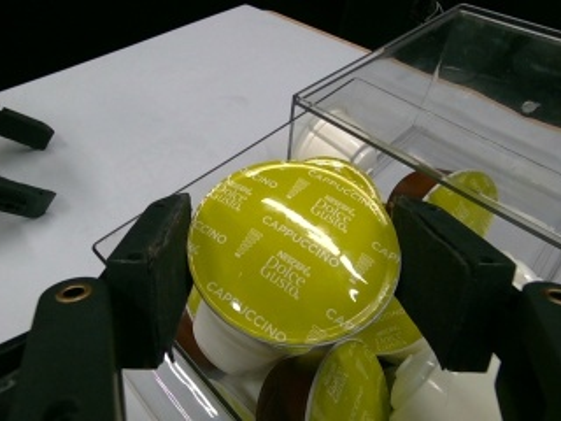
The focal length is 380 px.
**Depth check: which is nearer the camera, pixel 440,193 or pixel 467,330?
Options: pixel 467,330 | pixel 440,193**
pixel 467,330

